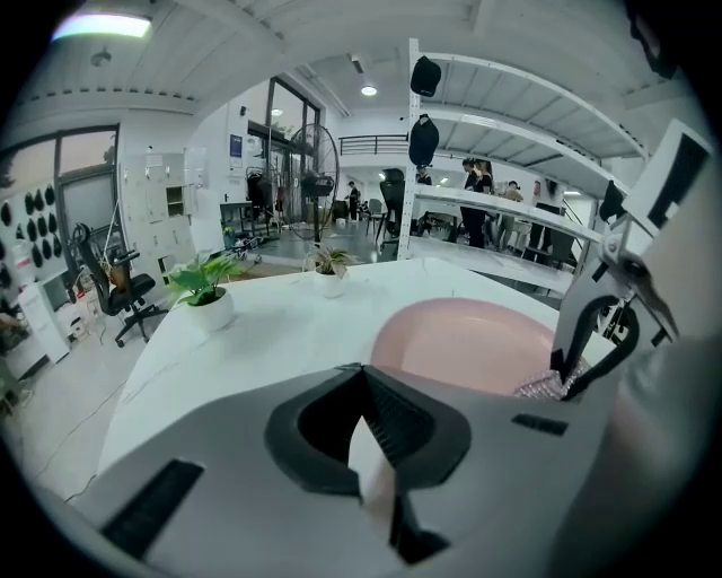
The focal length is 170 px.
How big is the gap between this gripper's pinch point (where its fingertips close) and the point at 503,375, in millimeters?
156

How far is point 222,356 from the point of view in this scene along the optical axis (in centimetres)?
15.2

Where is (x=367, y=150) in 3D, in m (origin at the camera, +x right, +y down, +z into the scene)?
(0.196, -3.483, 3.758)

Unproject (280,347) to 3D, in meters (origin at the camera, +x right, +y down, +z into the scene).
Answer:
(-0.090, 0.071, 0.177)

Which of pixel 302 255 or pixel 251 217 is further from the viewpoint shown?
pixel 251 217

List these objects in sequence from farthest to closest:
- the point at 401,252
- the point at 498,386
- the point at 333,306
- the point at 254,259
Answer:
the point at 254,259 > the point at 401,252 > the point at 333,306 > the point at 498,386

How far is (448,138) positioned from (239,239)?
9.949ft

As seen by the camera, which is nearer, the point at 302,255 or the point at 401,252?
the point at 401,252

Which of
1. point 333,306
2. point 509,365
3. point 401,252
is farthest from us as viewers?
point 401,252

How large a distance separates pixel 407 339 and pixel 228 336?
0.729 feet

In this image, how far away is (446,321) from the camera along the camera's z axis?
0.732ft

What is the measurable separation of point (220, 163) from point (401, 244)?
11.147 feet

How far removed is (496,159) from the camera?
3.163ft

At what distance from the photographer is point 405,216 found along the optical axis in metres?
0.885

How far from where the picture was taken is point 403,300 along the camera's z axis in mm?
285

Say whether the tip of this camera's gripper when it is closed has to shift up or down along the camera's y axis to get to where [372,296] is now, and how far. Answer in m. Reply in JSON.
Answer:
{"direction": "up", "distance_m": 0.033}

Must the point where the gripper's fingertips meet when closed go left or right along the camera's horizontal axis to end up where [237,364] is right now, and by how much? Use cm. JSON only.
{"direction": "left", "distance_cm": 13.6}

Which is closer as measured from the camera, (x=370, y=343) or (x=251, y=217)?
(x=370, y=343)

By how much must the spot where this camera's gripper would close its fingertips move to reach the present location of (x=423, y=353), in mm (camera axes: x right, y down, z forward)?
(63, 24, 66)

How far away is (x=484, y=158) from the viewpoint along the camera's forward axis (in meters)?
0.996

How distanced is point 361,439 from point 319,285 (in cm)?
21.3

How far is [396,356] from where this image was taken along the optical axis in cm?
16.8

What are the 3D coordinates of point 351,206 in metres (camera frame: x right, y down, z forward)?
(-0.182, -1.738, 3.566)

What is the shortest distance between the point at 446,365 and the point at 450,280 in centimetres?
26.7

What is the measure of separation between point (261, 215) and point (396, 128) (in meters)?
3.873

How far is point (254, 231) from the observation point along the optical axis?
10.113 ft

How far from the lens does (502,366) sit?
149 millimetres
